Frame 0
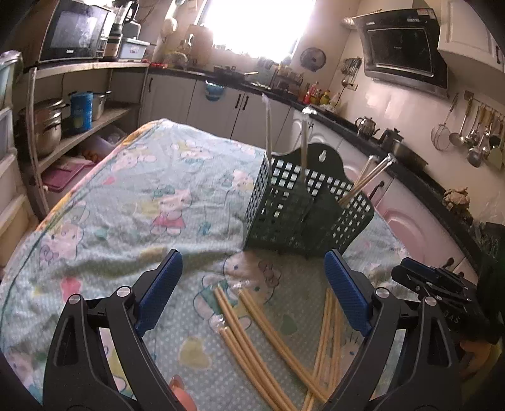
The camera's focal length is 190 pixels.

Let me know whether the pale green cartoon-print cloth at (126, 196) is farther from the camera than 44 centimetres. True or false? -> false
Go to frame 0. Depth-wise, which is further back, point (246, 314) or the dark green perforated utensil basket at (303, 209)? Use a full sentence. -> Of point (246, 314) and the dark green perforated utensil basket at (303, 209), the one sitting further away is the dark green perforated utensil basket at (303, 209).
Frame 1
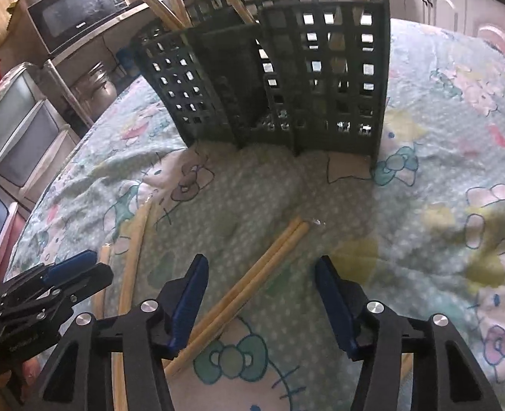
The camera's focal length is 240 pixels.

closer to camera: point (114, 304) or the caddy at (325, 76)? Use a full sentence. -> When point (114, 304) and the caddy at (325, 76) are compared by distance to the camera, the closer is the caddy at (325, 76).
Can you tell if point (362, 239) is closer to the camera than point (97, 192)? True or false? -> true
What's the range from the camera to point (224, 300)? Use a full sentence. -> Seen from the camera, point (224, 300) lies at a depth of 12.4 centimetres.
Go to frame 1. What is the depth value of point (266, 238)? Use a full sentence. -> The distance between the lens and point (266, 238) is 13.8 centimetres.
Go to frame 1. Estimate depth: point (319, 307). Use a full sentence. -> Point (319, 307) lies at roughly 10.8 centimetres from the camera.
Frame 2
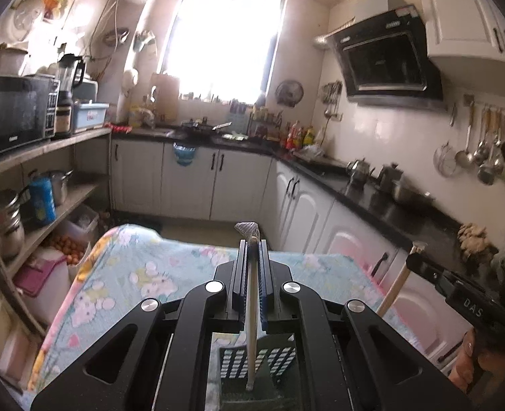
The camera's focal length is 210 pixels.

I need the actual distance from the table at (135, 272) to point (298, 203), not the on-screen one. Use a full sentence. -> The distance from the table at (135, 272) to point (298, 203) is 94.4 centimetres.
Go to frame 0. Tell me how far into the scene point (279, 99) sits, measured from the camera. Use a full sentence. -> The camera is separated from point (279, 99) by 147.5 centimetres.
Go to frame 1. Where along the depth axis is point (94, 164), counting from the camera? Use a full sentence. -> From the lens, point (94, 164) is about 26.9 centimetres away.
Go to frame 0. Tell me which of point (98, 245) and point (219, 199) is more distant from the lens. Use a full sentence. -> Given point (98, 245) and point (219, 199), the farther one from the lens is point (219, 199).
